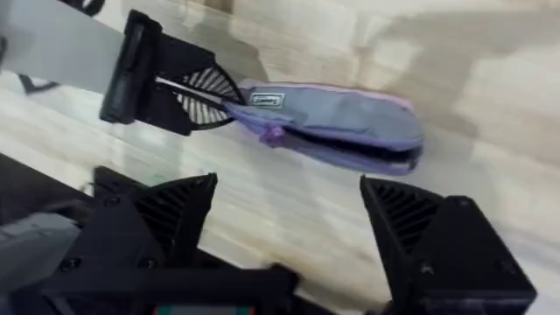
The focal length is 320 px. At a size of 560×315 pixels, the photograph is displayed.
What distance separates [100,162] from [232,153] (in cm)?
25.2

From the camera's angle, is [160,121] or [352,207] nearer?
[160,121]

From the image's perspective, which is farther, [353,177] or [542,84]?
[353,177]

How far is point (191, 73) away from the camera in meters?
0.308

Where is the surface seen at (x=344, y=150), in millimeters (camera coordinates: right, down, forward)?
(59, -3, 310)

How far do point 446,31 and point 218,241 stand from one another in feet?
1.383

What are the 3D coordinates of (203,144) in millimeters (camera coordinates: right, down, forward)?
(-116, -12, 462)

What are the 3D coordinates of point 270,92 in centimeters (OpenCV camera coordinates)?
(-1.4, -6.7, 35.5)

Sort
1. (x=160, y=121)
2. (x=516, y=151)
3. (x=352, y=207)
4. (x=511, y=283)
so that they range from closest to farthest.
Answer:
(x=511, y=283) < (x=160, y=121) < (x=516, y=151) < (x=352, y=207)

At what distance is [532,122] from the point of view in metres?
0.328

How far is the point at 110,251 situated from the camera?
0.377 feet

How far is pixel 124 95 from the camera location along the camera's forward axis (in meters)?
0.281

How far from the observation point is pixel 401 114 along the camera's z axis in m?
0.321

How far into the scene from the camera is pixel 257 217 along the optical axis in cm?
47.2

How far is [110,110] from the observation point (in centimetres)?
28.4

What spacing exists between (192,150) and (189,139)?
0.054ft

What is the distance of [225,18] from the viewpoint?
39.4cm

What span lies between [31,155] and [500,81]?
2.396 ft

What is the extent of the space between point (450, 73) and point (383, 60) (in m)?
0.070

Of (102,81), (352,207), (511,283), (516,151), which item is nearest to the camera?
(511,283)

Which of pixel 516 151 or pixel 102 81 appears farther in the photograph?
pixel 516 151

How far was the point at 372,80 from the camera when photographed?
36.3cm

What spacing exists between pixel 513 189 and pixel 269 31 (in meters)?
0.329
